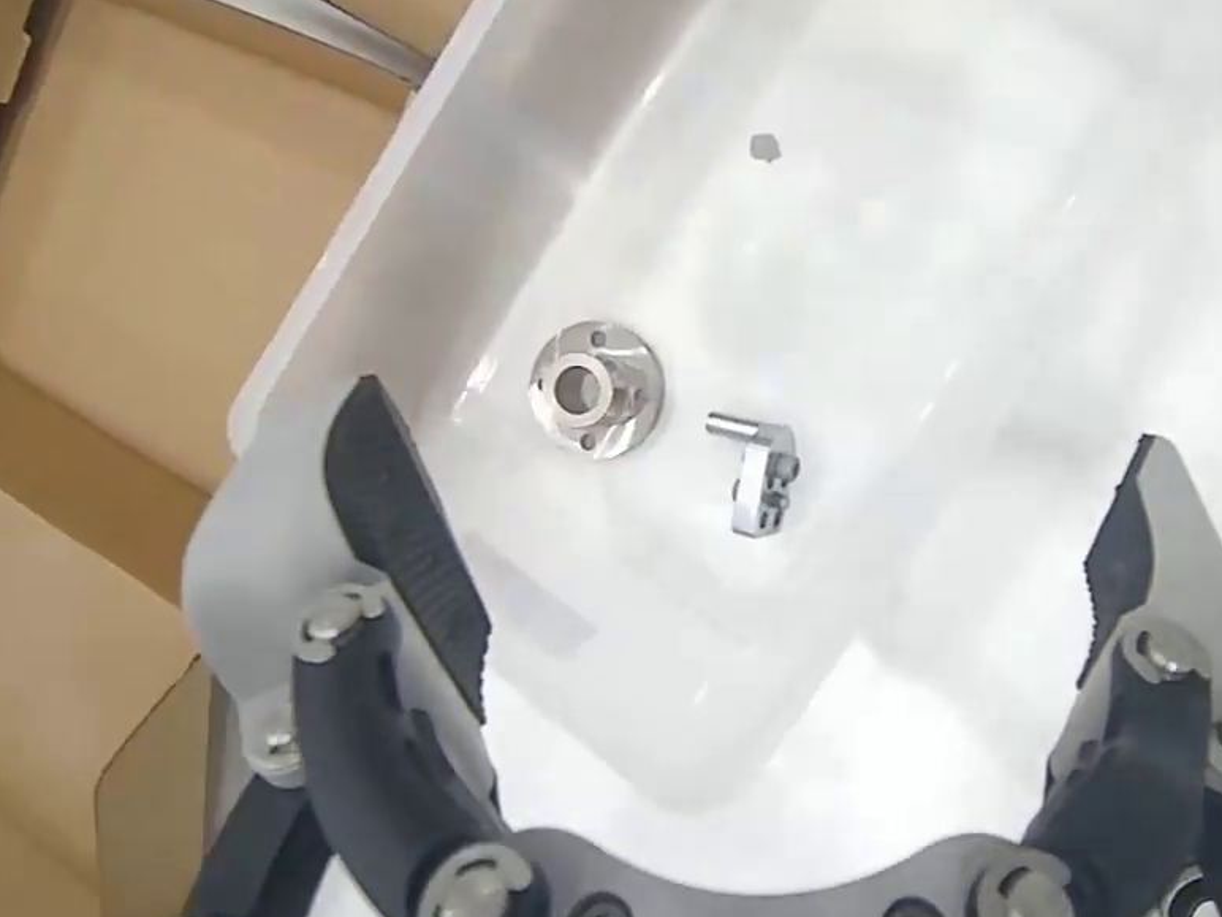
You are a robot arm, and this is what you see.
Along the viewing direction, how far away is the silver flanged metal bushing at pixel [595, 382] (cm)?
It's roughly 30.2 centimetres from the lens.
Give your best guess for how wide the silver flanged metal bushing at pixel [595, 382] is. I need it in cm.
Somewhere near 5.2 centimetres.
